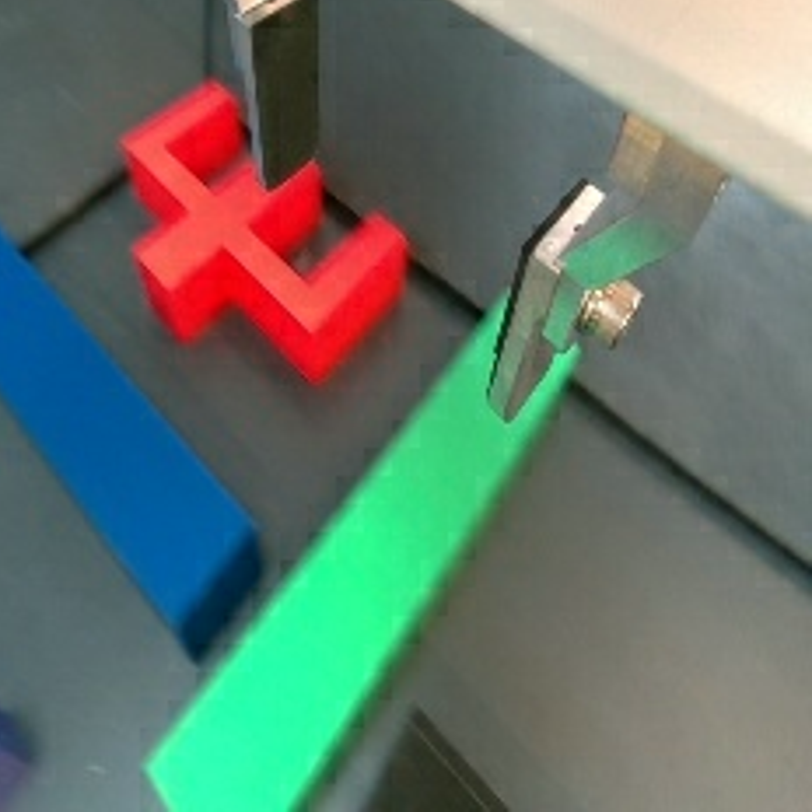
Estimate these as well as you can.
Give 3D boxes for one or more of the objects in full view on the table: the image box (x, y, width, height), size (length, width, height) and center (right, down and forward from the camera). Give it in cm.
1. red plastic block: [122, 84, 284, 298]; [15.7, 10.2, 3.0]; [-9.1, -7.2, 28.3] cm

